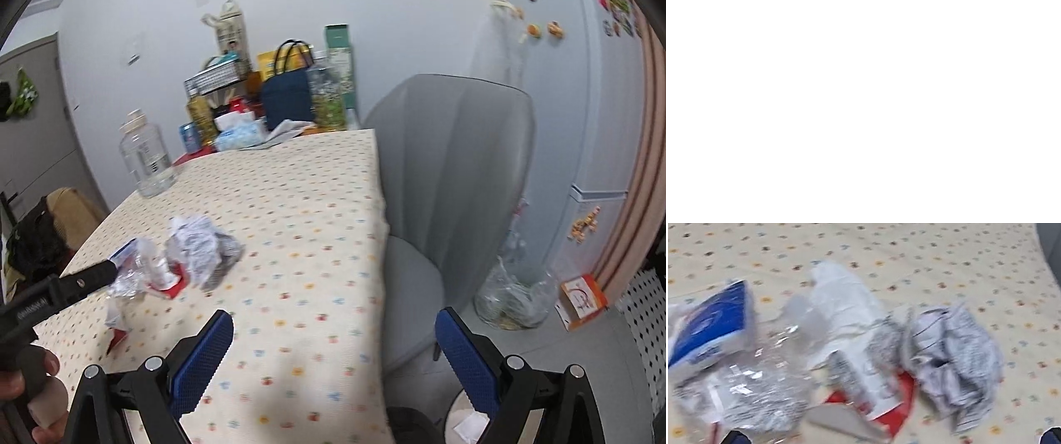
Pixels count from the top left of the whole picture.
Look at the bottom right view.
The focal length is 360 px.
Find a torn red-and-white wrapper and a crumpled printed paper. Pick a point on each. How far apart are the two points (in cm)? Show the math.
Torn red-and-white wrapper: pixel (898, 418), depth ≈ 21.9 cm
Crumpled printed paper: pixel (956, 353), depth ≈ 22.2 cm
Difference across the image ≈ 5.4 cm
Depth difference = 22.2 − 21.9 = 0.3 cm
Distance = √(difference across the image² + depth difference²) = √(5.4² + 0.3²) = 5.4 cm
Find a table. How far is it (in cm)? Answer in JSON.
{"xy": [904, 234], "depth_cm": 41.5}
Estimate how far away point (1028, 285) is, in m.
0.413
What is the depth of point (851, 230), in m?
0.390
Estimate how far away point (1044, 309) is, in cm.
37.9
